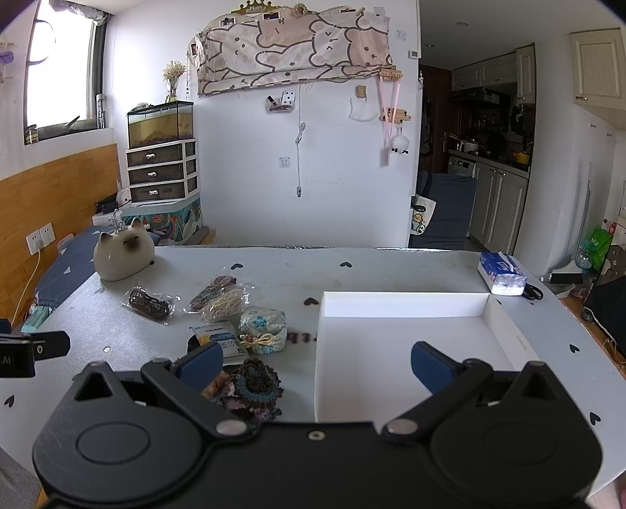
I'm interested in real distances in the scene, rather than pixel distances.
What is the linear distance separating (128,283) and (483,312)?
0.780 m

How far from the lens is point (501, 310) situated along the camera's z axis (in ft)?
1.444

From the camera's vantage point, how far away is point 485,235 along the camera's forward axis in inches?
96.36

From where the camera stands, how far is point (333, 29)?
104.2cm

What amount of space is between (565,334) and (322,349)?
1.642 feet

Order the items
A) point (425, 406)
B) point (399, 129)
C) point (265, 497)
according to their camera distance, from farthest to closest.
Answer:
point (399, 129)
point (425, 406)
point (265, 497)

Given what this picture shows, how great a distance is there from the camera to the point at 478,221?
8.400ft

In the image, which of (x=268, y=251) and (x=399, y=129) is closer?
(x=268, y=251)

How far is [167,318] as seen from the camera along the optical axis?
489 millimetres

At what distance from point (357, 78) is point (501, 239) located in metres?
1.846

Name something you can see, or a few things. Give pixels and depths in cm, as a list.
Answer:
- dark crochet scrunchie (256, 382): 31.9 cm
- tissue pack (502, 271): 55.0 cm
- empty white tray (403, 340): 45.1 cm

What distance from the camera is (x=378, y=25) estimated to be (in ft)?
3.279

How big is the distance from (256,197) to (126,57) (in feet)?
4.053

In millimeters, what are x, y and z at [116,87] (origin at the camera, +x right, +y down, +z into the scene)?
(-1184, -1080, 1128)

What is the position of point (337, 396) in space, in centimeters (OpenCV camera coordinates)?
(2.3, 16.1, 35.6)

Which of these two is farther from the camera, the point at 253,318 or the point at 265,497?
the point at 253,318

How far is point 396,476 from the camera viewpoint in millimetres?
42

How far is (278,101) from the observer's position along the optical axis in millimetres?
1242
